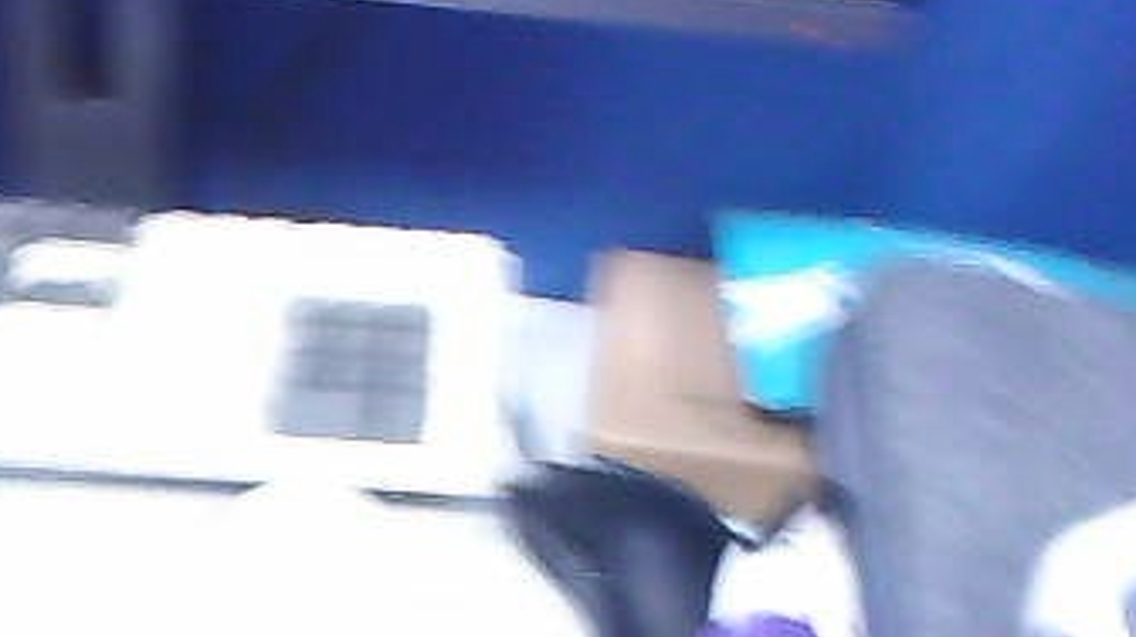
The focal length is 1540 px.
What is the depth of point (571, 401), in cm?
63.5
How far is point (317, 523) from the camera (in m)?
0.521
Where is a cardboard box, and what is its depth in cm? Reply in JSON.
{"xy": [669, 411], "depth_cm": 57.9}
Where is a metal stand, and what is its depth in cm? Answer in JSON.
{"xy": [89, 38], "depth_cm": 66.0}
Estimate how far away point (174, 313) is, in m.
0.584
